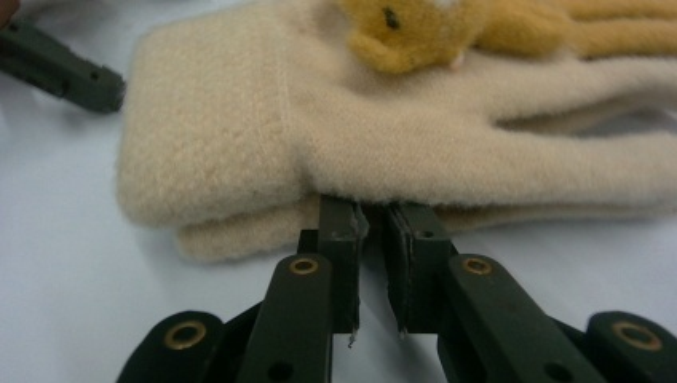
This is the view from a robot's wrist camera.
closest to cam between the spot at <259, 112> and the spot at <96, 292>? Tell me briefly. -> The spot at <259, 112>, it seems.
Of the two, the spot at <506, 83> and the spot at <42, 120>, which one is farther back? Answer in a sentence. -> That would be the spot at <42, 120>.
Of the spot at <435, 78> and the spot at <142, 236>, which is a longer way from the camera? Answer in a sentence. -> It's the spot at <142, 236>.
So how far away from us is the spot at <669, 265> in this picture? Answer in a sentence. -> It's roughly 108 millimetres from the lens.
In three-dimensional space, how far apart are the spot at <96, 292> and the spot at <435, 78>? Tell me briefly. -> 128 millimetres
